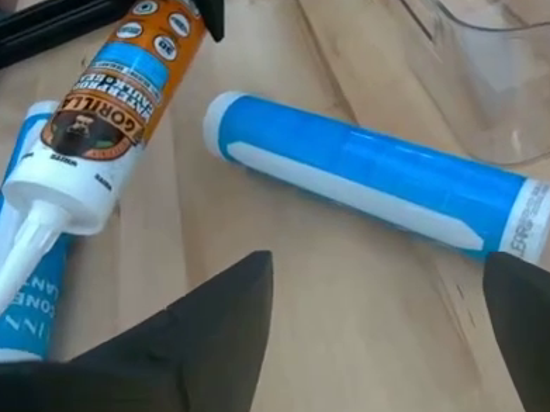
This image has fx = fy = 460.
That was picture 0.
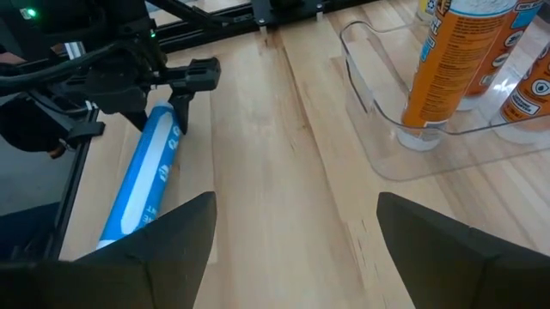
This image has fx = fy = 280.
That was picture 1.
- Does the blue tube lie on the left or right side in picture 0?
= right
